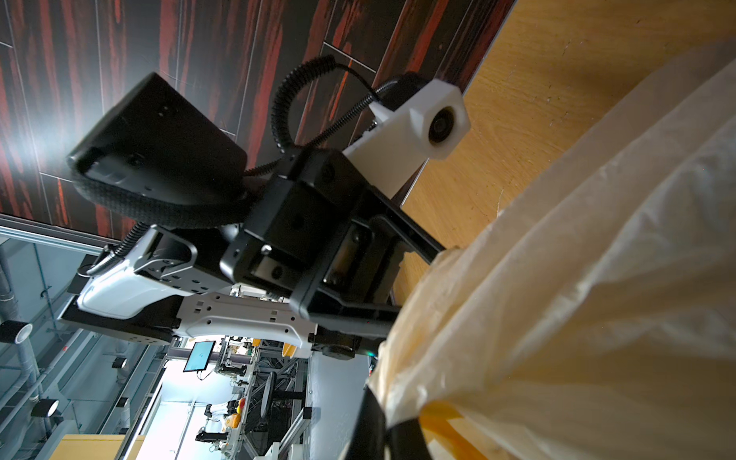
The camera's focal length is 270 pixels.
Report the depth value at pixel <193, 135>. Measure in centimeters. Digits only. 13.6
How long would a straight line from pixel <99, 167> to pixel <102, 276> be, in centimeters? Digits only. 21.1
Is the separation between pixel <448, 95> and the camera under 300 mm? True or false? True.
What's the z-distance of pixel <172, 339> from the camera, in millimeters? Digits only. 382
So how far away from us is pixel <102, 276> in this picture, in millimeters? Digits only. 270
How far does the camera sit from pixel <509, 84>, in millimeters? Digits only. 393
